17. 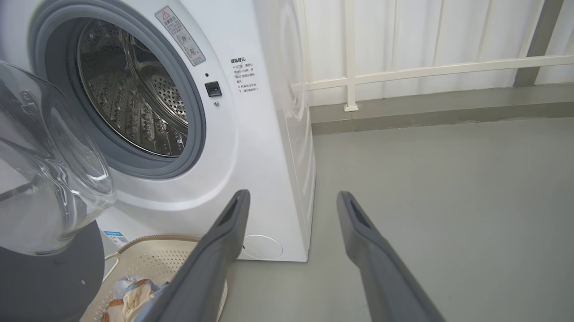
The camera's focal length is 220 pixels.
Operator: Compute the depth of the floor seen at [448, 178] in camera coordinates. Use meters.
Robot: About 0.719m.
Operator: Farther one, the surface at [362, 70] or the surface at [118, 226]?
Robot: Looks like the surface at [362, 70].
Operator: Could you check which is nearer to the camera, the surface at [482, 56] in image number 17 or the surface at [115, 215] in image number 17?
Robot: That's the surface at [115, 215] in image number 17.
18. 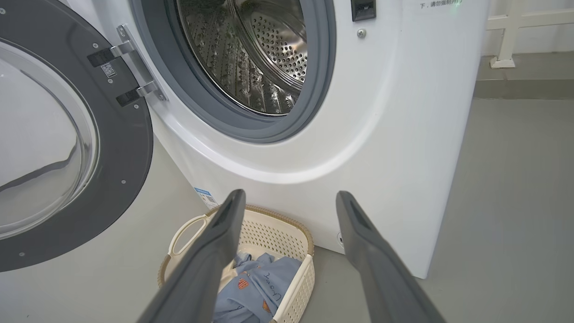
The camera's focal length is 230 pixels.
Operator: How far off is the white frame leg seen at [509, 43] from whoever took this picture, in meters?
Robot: I'd estimate 0.715m.
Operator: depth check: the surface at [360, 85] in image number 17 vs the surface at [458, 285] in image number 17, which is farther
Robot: The surface at [360, 85] in image number 17, by depth.
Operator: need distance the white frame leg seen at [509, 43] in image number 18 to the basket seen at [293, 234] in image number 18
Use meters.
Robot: Estimated: 0.923m.
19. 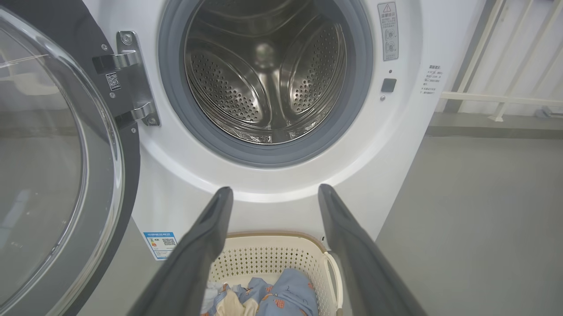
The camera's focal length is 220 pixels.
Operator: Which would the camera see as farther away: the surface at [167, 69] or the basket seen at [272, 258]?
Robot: the basket seen at [272, 258]
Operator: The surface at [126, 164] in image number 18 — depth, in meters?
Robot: 0.407m, roughly.
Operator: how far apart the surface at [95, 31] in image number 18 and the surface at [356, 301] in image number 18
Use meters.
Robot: Somewhere around 0.639m.
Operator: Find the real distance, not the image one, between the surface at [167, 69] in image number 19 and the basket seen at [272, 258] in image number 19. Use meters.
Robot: Roughly 0.446m.
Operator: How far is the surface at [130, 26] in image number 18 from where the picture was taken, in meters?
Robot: Approximately 0.349m.
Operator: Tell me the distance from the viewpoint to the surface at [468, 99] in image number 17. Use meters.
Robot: Somewhere near 1.018m.
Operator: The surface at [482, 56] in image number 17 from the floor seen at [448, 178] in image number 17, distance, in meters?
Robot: About 0.619m, straight-line.
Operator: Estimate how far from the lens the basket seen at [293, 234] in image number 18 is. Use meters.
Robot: The depth is 0.455m.
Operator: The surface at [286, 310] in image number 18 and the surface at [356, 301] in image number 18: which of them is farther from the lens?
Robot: the surface at [356, 301] in image number 18
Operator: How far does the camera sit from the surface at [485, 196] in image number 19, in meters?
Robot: I'd estimate 0.798m.
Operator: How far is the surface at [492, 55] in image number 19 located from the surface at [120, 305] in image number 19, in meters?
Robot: I'd say 1.860m.
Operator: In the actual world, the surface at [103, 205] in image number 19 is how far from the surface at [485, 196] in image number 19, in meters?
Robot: They're about 1.140m apart.
